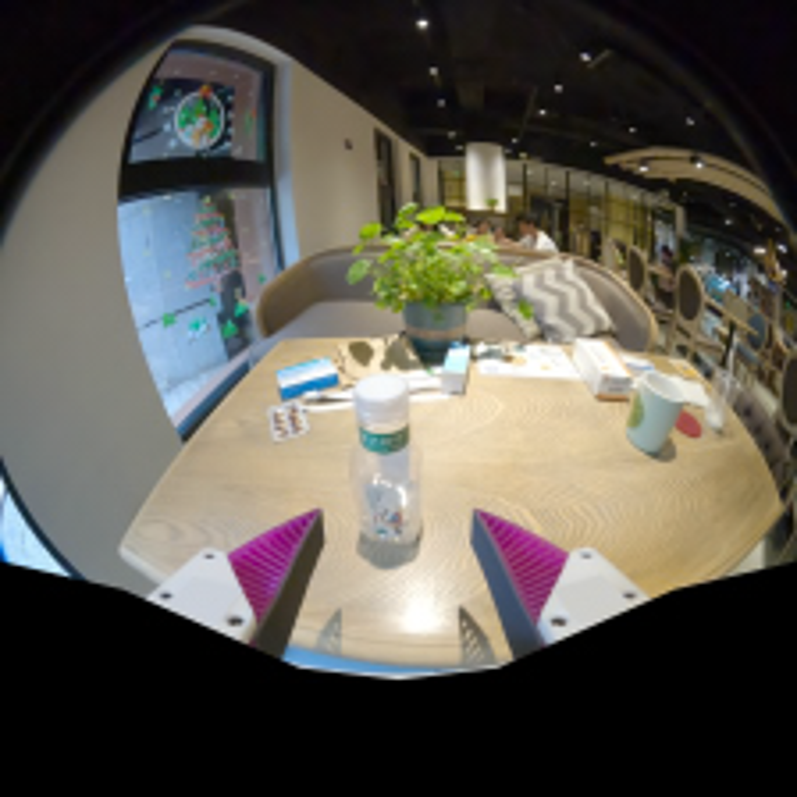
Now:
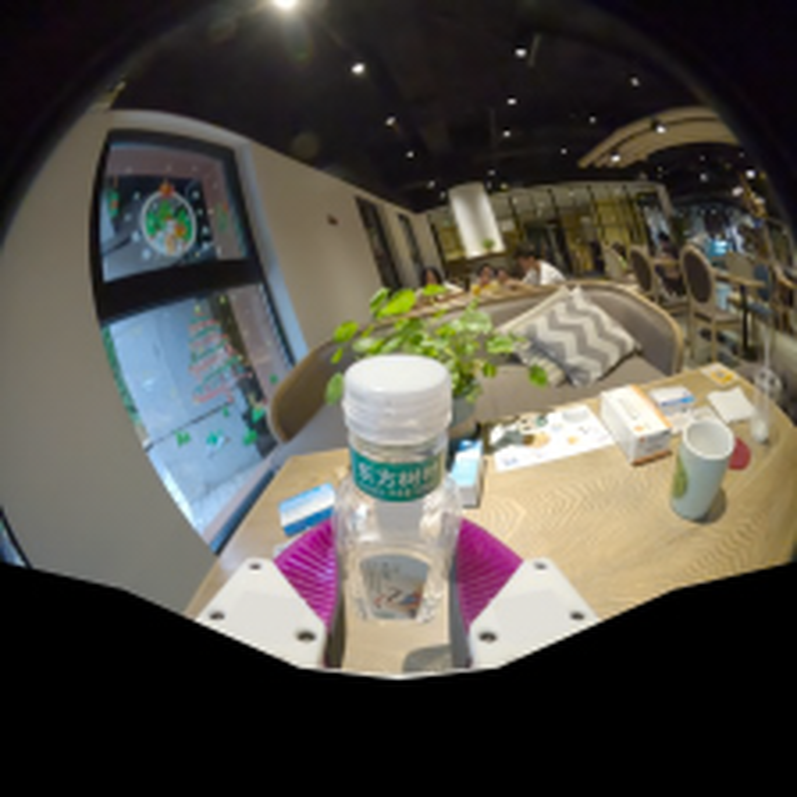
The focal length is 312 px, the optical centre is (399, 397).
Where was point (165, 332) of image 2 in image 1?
[171, 218]
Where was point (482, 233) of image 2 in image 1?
[488, 190]
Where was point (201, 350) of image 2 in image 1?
[202, 239]
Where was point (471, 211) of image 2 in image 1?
[483, 169]
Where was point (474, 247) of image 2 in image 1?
[478, 201]
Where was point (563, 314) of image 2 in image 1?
[551, 279]
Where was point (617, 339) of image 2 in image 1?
[595, 315]
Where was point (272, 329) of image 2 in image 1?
[269, 232]
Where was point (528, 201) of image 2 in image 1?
[542, 175]
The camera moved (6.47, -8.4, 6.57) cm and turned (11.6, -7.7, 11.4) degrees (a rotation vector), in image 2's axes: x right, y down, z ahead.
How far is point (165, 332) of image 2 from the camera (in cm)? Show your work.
Same point in image 1: (171, 218)
Lens distortion: too large to triangulate
Depth ≈ 96.4 cm
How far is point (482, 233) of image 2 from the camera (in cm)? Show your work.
Same point in image 1: (488, 190)
Lens distortion: too large to triangulate
Depth ≈ 440.2 cm
